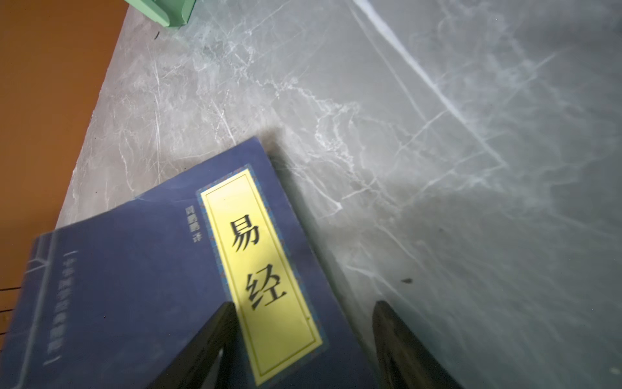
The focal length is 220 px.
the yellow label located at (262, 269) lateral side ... left
